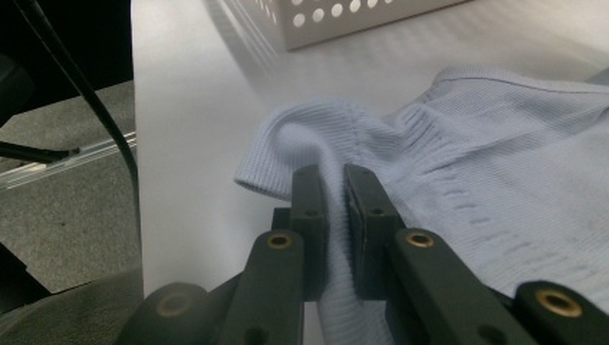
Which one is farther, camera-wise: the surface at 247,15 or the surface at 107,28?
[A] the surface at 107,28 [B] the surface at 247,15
A
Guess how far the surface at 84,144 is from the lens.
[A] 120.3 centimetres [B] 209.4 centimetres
A
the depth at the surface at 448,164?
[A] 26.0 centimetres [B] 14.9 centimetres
B
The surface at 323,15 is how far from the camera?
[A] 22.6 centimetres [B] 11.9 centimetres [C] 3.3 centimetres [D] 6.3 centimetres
A
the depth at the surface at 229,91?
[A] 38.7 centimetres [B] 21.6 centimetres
B
